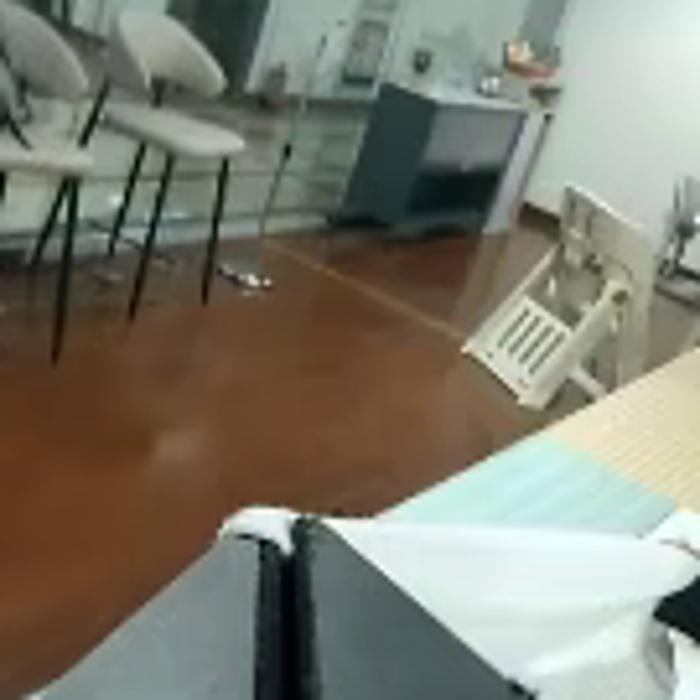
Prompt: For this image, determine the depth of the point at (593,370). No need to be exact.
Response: approx. 582 cm

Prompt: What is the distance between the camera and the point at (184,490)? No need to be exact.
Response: approx. 385 cm

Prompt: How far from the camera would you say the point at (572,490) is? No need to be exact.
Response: approx. 211 cm

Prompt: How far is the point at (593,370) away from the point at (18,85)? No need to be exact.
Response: approx. 306 cm

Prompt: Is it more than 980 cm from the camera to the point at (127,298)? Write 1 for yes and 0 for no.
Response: 0

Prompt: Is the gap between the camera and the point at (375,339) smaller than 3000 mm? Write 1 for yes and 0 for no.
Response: 0

